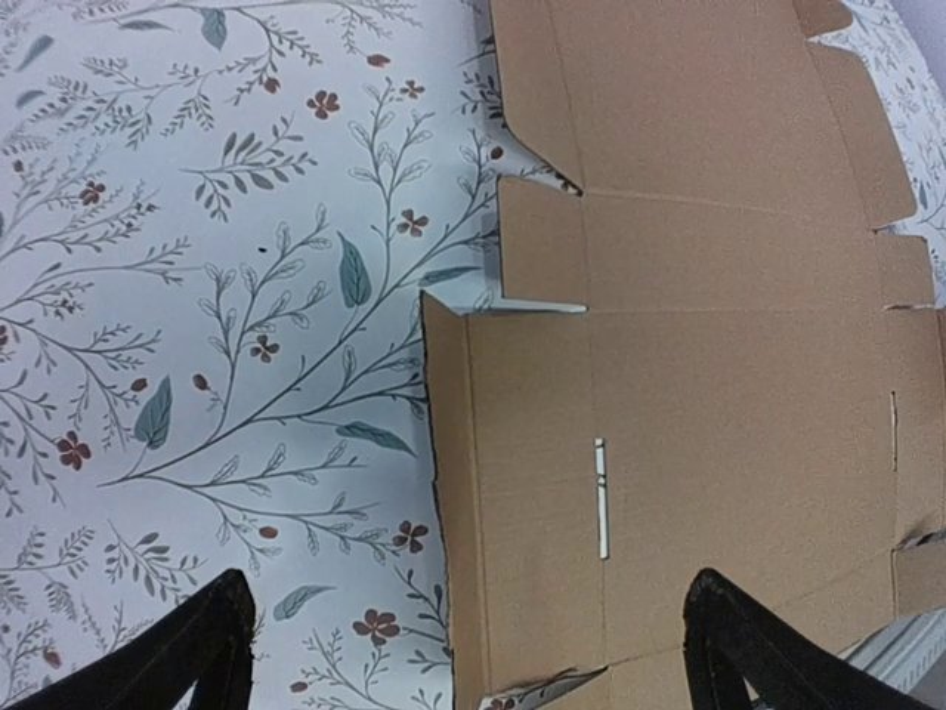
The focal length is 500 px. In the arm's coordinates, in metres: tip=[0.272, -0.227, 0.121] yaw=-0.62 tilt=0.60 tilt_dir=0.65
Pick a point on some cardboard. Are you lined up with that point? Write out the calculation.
Cardboard: at (750, 361)
Going straight down, the gripper lands at: (414, 505)
Gap right in the picture ~ 0.182 m
Gap up in the picture ~ 0.066 m
Picture right, in the arm's axes = (cos(yaw), sin(yaw)) = (cos(-0.62), sin(-0.62)) = (0.814, -0.581)
Picture up, in the arm's axes = (-sin(yaw), cos(yaw)) = (0.581, 0.814)
Move = gap right * picture right + gap up * picture up = 0.182 * (0.814, -0.581) + 0.066 * (0.581, 0.814) = (0.186, -0.052) m
New position = tip + move = (0.272, -0.227) + (0.186, -0.052) = (0.458, -0.279) m
Length of the move = sqrt(0.186**2 + (-0.052)**2) = 0.193 m
Lined up (within 0.02 m)? 0.193 >= 0.02, so no
